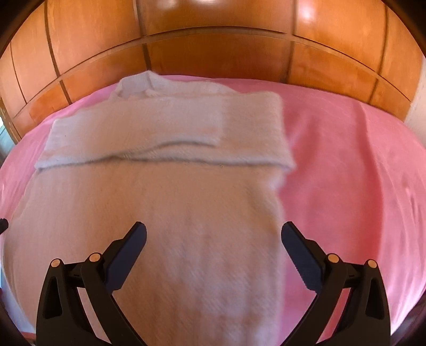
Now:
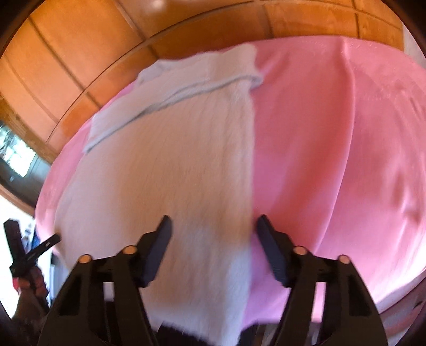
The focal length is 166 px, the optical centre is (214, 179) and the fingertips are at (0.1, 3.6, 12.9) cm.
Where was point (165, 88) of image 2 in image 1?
[149, 128]
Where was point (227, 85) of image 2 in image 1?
[248, 167]
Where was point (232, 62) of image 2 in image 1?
[256, 124]
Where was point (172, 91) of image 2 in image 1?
[159, 140]
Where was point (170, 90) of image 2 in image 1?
[155, 135]
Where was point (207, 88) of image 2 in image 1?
[215, 159]
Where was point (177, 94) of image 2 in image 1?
[165, 148]
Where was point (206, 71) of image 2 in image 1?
[215, 124]
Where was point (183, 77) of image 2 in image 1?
[177, 118]
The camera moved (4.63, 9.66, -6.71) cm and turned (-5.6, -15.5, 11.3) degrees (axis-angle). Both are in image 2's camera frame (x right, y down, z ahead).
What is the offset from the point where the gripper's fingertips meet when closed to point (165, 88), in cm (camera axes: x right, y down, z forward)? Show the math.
Same point in image 1: (149, 128)
Lens distortion: too large to triangulate
Depth by eye ≈ 26.3 cm
Right of the camera ≈ -9.1 cm
Down from the camera ≈ -16.8 cm
Offset = (right, down, depth) − fingertips = (-9.1, -16.8, 26.3) − (0.1, 3.6, 12.9) = (-9.2, -20.4, 13.4) cm
Between the fingers? no
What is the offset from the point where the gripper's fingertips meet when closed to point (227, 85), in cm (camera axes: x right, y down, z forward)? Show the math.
Same point in image 1: (248, 167)
Lens distortion: large, but it has little effect on this depth
Without the rotation = (248, 167) rotated by (5.6, 15.5, -11.3) degrees = (294, 137)
Shift in x = 294 − 227 = 67 px
Pixels from centre = 294 − 214 = 80 px
Depth = (focal length × move right − pixels from centre × move ahead) / shift = (166 × 4.63 − 80 × (-6.71)) / 67 = (768.58 − (-536.8)) / 67 = 1305.38 / 67 = 19.5 cm
Right of the camera ≈ 1.7 cm
Down from the camera ≈ -12.7 cm
Offset = (right, down, depth) − fingertips = (1.7, -12.7, 19.5) − (0.1, 3.6, 12.9) = (1.6, -16.3, 6.6) cm
Between the fingers? no
